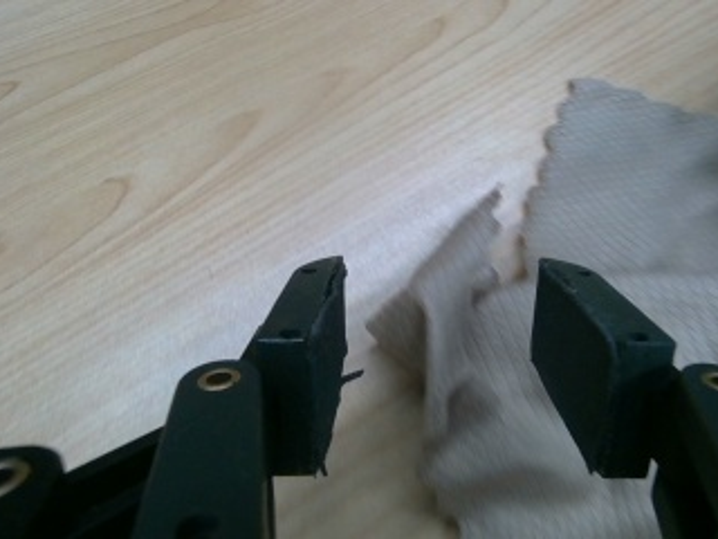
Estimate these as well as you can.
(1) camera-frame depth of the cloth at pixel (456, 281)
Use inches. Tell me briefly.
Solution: Looks like 4.9 inches.
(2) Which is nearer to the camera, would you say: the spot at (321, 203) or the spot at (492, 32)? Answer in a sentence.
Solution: The closer one is the spot at (321, 203).
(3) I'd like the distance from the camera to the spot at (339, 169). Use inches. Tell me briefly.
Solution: Somewhere near 6.6 inches.
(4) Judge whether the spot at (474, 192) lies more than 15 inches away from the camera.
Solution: nope
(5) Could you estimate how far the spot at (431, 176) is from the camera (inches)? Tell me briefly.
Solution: 6.5 inches or so.
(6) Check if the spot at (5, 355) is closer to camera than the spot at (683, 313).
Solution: nope
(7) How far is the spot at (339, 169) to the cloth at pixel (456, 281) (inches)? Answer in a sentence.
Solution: I'd say 2.6 inches.
